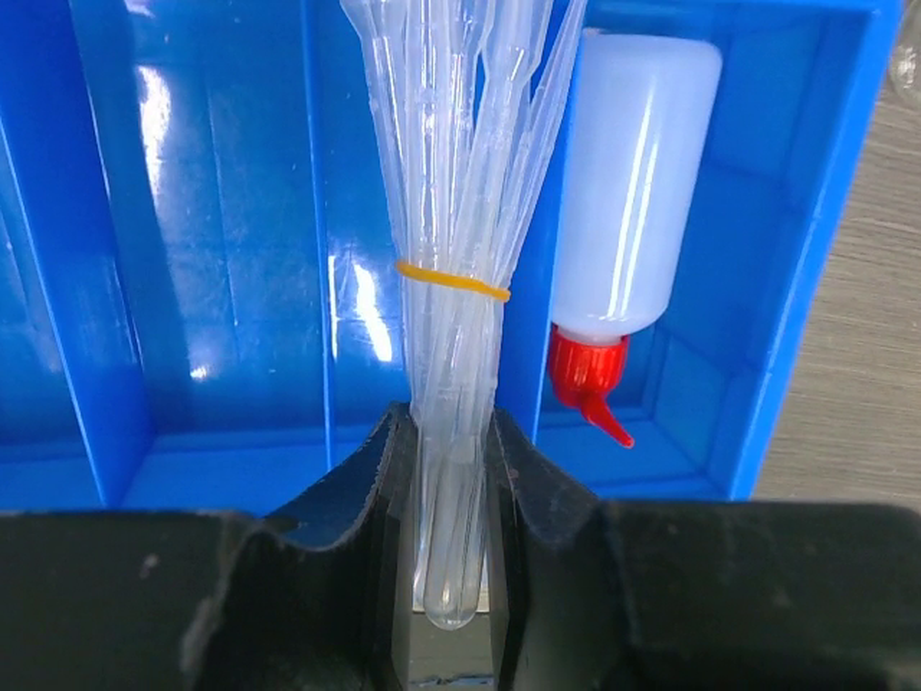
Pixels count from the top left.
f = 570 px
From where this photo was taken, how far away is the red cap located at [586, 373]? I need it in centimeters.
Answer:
23.9 cm
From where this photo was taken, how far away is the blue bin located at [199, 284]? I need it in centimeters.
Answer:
23.6 cm
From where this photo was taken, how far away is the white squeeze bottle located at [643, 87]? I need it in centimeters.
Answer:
18.3 cm
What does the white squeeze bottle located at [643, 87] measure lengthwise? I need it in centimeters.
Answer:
14.4 cm
